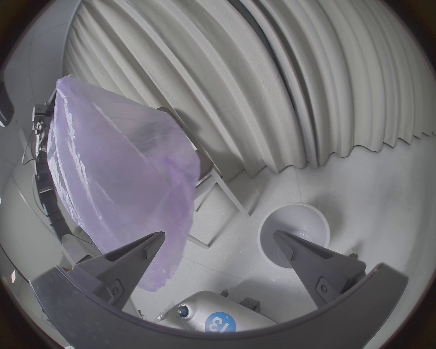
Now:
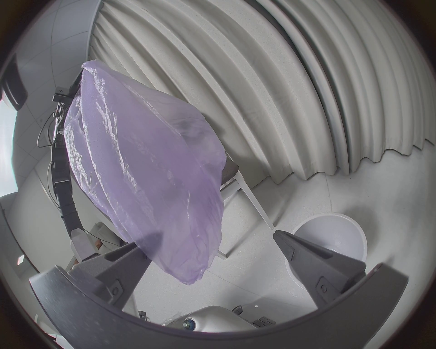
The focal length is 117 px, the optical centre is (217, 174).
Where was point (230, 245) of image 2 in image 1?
[211, 235]
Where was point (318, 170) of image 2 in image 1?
[289, 164]
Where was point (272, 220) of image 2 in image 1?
[247, 210]
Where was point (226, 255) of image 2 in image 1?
[208, 245]
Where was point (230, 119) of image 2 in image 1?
[206, 116]
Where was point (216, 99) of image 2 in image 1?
[193, 97]
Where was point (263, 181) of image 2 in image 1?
[238, 174]
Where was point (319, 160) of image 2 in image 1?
[289, 155]
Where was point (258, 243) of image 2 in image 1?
[236, 232]
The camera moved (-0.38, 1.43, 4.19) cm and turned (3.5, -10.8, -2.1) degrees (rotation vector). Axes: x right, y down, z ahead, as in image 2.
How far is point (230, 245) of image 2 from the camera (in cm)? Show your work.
In image 1: (211, 235)
Lens distortion: too large to triangulate
Estimated depth: about 66.6 cm
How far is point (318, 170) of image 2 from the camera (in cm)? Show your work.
In image 1: (289, 164)
Lens distortion: too large to triangulate
Estimated depth: about 60.3 cm
